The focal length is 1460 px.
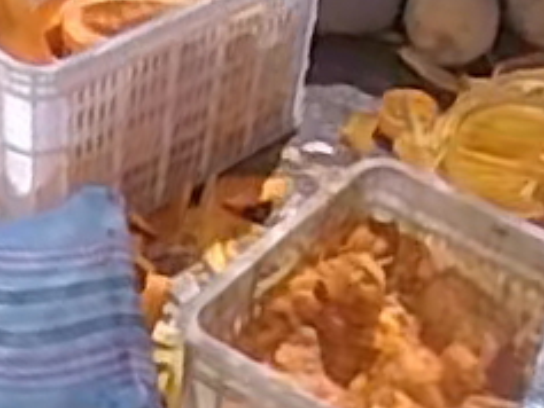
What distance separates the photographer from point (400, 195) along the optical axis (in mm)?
1511

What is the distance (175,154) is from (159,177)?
0.035m

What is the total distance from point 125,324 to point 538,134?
2.390ft

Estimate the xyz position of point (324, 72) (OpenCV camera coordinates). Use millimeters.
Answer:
(80, -200, 2208)

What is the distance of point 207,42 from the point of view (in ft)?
5.737

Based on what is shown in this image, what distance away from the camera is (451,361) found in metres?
1.424

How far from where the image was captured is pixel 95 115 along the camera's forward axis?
1641 millimetres

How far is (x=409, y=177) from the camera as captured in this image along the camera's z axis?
151.1cm

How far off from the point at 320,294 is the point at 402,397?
13.5 centimetres

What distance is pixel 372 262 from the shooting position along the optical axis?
147.1 cm

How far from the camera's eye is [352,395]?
1.376 m

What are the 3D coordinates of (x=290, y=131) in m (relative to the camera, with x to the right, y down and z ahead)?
(0.025, -0.099, 1.992)

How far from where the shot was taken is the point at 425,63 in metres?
2.150

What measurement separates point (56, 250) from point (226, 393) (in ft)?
0.668

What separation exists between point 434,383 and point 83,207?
0.377 metres

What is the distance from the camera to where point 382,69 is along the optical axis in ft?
7.138

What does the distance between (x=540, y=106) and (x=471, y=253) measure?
436 mm

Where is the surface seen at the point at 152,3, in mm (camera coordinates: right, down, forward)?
(-144, -241, 1747)
